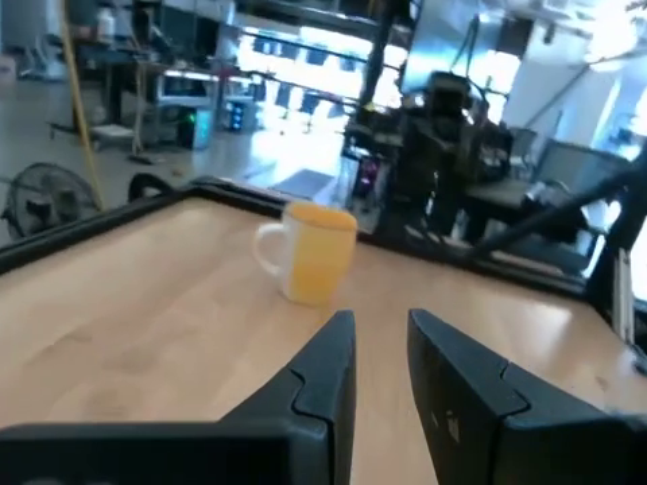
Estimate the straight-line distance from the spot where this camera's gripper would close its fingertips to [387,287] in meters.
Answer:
0.51

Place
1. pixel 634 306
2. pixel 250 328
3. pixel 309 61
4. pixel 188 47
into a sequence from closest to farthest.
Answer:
pixel 250 328
pixel 634 306
pixel 188 47
pixel 309 61

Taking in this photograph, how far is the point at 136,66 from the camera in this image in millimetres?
4378

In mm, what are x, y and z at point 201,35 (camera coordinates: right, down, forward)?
(-1311, -2228, 4747)

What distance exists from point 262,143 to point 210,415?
5098 millimetres

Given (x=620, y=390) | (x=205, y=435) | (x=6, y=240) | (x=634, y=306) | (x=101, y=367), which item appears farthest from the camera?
(x=6, y=240)

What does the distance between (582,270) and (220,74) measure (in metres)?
4.82

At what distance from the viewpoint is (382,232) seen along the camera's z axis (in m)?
0.77

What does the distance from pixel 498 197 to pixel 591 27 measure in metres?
2.84

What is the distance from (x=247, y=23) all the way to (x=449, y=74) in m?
4.87

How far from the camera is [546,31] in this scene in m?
3.07

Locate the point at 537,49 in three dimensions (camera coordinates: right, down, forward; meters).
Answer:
(1.553, -1.406, 3.113)

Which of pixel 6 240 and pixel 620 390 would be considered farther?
pixel 6 240

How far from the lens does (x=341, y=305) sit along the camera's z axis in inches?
20.87

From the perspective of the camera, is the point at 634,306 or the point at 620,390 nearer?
the point at 620,390

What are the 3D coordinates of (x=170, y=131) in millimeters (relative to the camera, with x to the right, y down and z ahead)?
(-1683, -1224, 4871)

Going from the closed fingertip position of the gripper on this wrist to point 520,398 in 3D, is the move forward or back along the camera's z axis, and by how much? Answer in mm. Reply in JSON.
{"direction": "back", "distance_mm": 47}

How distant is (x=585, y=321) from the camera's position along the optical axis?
25.34 inches

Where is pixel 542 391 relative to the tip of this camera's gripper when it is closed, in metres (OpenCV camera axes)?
(0.019, 0.002, -0.046)

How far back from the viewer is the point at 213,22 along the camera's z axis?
475.8cm

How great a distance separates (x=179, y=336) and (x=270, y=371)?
0.302 feet

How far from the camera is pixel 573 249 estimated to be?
0.89 meters

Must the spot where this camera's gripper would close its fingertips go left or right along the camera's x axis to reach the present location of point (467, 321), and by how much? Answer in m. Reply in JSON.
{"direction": "right", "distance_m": 0.172}

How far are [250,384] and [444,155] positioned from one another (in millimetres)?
393

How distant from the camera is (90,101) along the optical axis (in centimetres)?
480.1

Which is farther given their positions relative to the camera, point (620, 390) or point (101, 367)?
point (620, 390)

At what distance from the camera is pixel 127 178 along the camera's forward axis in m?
3.80
